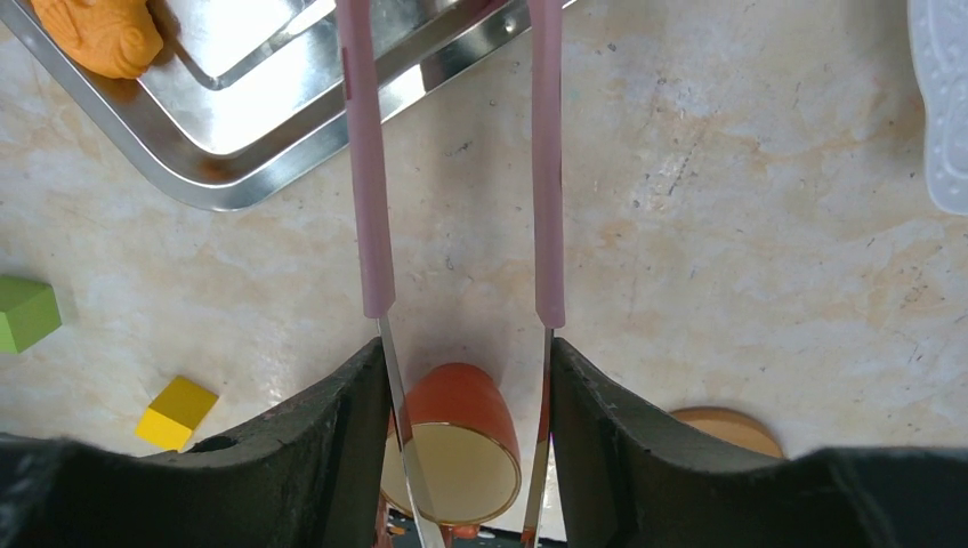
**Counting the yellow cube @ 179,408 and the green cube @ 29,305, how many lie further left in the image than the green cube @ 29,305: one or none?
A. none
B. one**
A

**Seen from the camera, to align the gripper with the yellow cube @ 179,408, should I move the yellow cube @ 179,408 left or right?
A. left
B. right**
B

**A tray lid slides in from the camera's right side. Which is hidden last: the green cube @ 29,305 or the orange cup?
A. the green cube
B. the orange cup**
A

